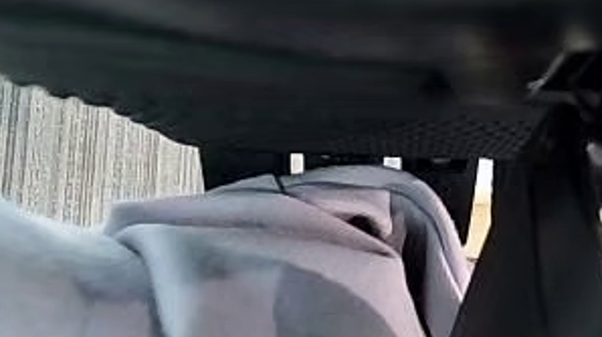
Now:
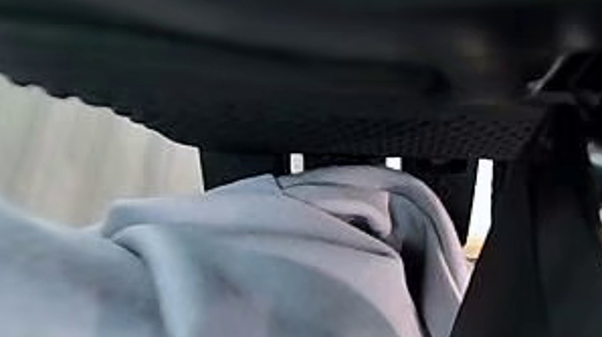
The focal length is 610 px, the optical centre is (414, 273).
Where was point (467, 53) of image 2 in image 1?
on the gripper
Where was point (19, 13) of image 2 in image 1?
on the gripper
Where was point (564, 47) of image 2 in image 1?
on the gripper
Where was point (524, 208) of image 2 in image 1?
on the gripper
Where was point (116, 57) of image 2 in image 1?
on the gripper
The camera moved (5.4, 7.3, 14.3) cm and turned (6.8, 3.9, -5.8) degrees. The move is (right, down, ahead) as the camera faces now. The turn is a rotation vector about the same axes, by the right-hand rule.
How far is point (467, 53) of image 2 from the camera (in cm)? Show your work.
In image 1: it moves with the camera, so can't triangulate
Depth ~ 6.1 cm
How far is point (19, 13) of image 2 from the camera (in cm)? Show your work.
In image 1: it moves with the camera, so can't triangulate
Depth ~ 5.4 cm
